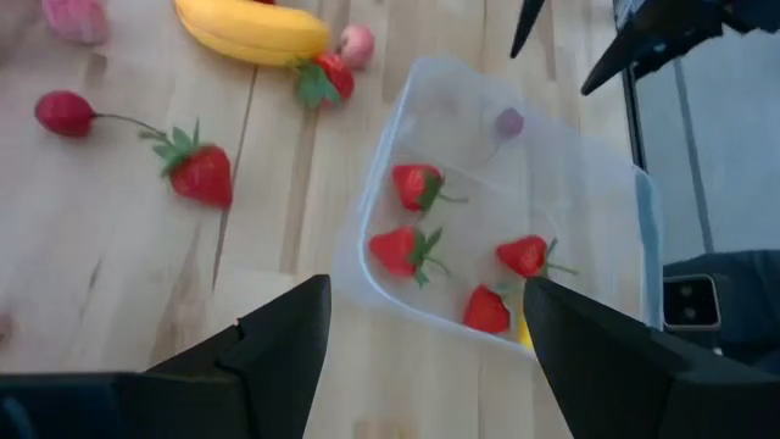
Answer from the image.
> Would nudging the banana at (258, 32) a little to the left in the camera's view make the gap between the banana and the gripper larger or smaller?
Larger
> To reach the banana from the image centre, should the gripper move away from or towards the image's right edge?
Away from
